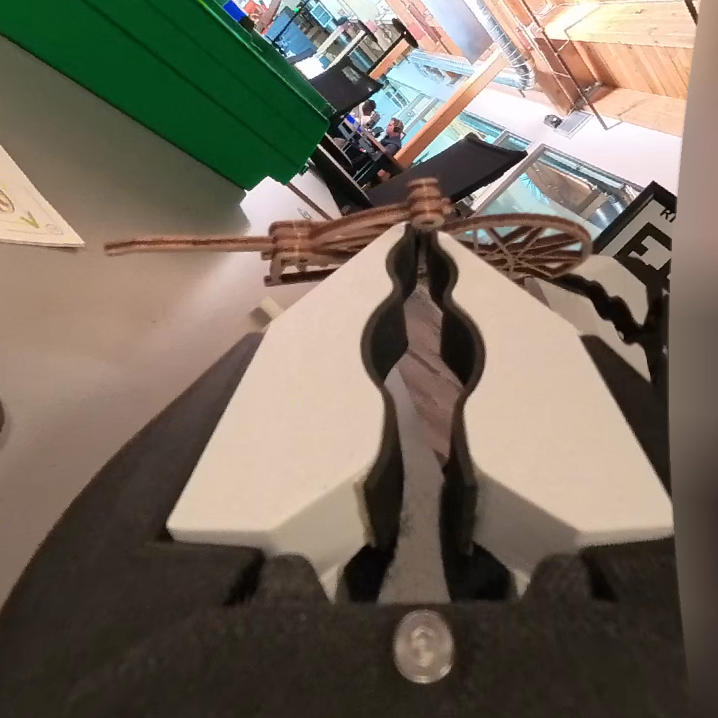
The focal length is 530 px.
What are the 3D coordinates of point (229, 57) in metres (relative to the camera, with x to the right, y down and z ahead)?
(-0.095, -0.233, 0.390)

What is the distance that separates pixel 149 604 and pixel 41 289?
17.3 cm

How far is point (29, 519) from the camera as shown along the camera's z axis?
14.5 centimetres

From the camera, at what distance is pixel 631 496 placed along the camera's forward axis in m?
0.07

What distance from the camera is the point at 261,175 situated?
489 mm

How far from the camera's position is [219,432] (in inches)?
3.24

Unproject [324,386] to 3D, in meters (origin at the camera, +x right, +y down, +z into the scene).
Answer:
(-0.004, 0.003, 0.087)

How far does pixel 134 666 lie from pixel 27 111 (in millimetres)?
326

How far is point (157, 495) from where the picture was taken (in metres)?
0.07

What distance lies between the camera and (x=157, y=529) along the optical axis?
72mm

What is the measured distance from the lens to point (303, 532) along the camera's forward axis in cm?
7.0

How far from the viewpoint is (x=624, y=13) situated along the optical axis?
4.13 meters

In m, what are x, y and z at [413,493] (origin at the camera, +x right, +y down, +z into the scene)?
(0.034, 0.071, 0.305)

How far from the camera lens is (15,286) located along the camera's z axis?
0.642ft
